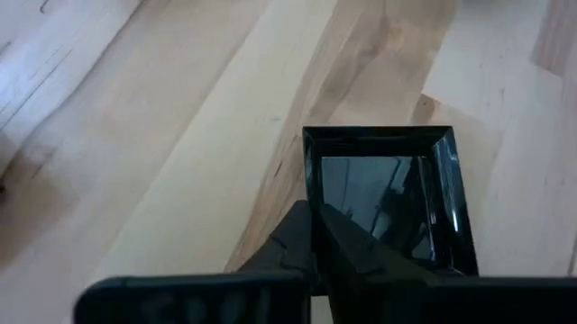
- Which is the more distant of the surface at <30, 302> and the surface at <472, 104>?
- the surface at <472, 104>
- Tell me how far it is between the surface at <307, 84> and the square mini plate @ <388, 193>.
- 2.4 inches
- What's the z-distance of the square mini plate @ <388, 193> from the camera?
- 5.0 inches
